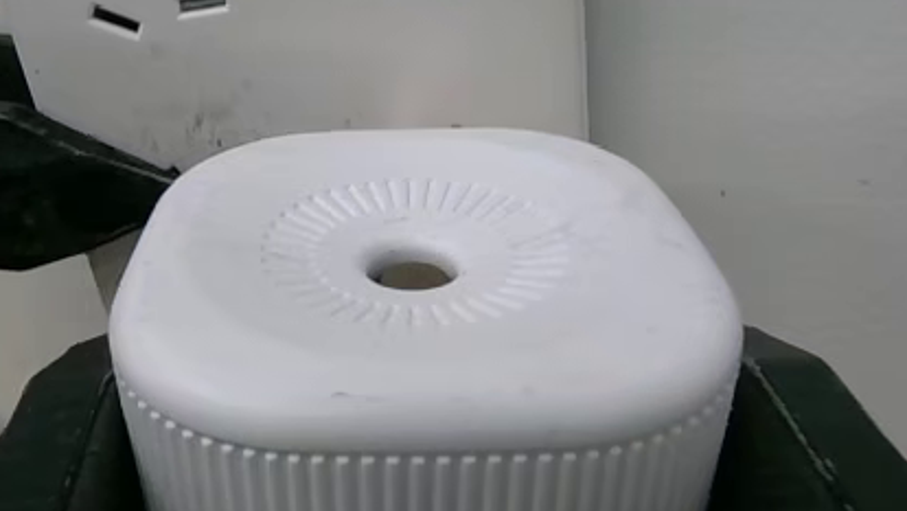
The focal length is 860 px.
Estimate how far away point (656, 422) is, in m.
0.07
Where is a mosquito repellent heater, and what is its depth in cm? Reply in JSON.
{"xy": [421, 384], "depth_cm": 6.4}
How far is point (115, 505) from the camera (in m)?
0.07
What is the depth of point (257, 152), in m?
0.10
